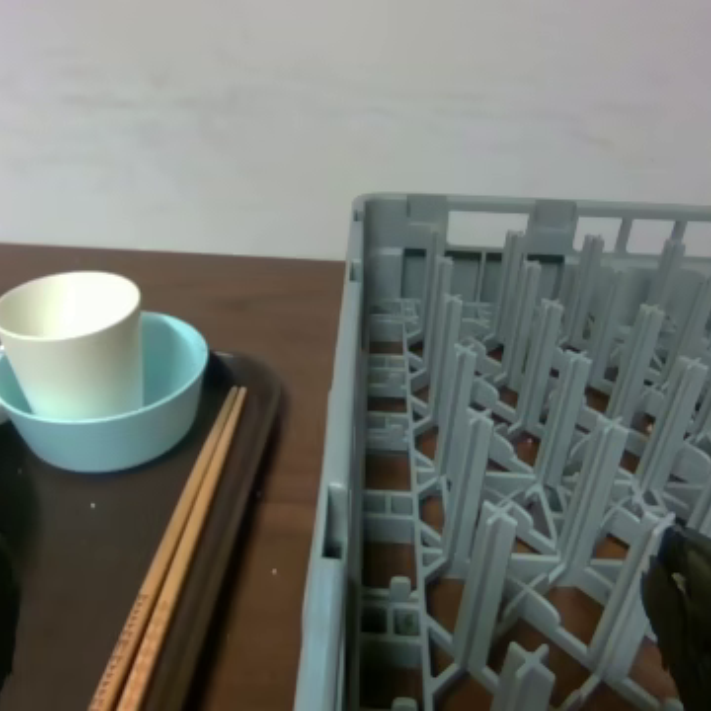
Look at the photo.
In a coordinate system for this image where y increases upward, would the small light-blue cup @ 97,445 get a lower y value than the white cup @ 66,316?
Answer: yes
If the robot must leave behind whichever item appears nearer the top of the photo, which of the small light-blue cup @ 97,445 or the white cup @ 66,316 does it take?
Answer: the small light-blue cup
